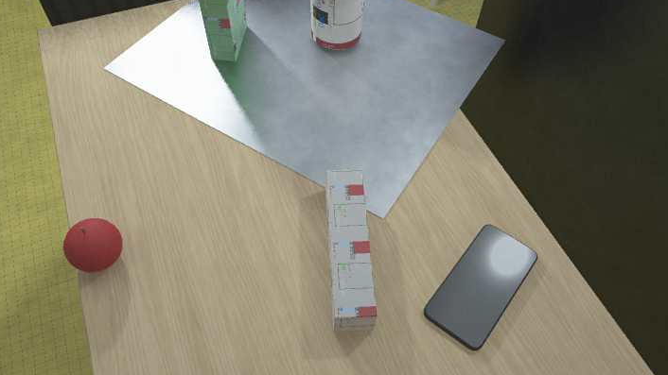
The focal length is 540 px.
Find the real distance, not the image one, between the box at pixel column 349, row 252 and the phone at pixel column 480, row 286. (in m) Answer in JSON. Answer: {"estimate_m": 0.156}
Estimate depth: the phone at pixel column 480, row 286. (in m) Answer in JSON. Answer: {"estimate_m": 0.619}
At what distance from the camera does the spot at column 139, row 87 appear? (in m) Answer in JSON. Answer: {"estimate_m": 0.793}
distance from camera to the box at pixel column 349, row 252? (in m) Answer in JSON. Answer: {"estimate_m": 0.601}
